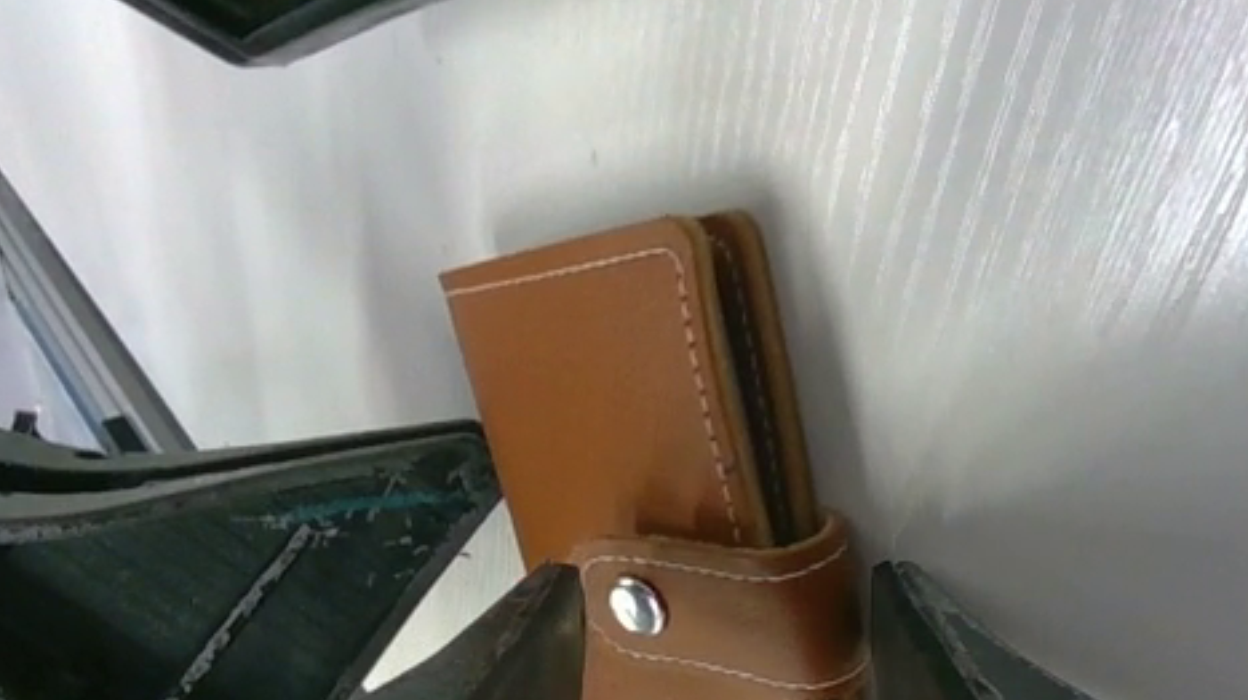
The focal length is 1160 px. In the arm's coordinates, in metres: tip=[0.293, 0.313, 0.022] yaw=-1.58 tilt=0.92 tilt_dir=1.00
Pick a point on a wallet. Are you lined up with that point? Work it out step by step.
Wallet: at (621, 321)
Where the gripper would land if it went straight down: (739, 576)
Error right in the picture ≈ -0.025 m
Error up in the picture ≈ 0.028 m
Picture right, in the arm's axes = (cos(yaw), sin(yaw)) = (cos(-1.58), sin(-1.58)) = (-0.009, -1.000)
Picture up, in the arm's axes = (-sin(yaw), cos(yaw)) = (1.000, -0.009)
Move = error right * picture right + error up * picture up = -0.025 * (-0.009, -1.000) + 0.028 * (1.000, -0.009) = (0.028, 0.025) m
New position = tip + move = (0.293, 0.313) + (0.028, 0.025) = (0.321, 0.338) m
Distance to move = sqrt(0.028^2 + 0.025^2) = 0.038 m
Lined up (within 0.02 m)? 0.038 >= 0.02, so no
